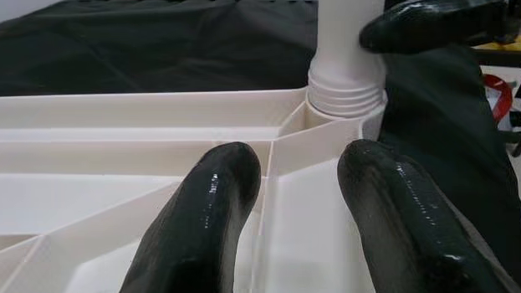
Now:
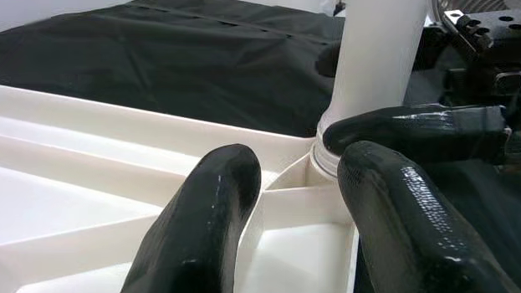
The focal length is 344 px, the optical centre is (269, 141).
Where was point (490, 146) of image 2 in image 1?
moved
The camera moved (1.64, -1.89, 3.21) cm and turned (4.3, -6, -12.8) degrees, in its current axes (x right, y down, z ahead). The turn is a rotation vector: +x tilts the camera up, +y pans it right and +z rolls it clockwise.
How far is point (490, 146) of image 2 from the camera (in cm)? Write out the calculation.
In image 1: it moved, so can't triangulate
Depth by eye ≈ 15.7 cm
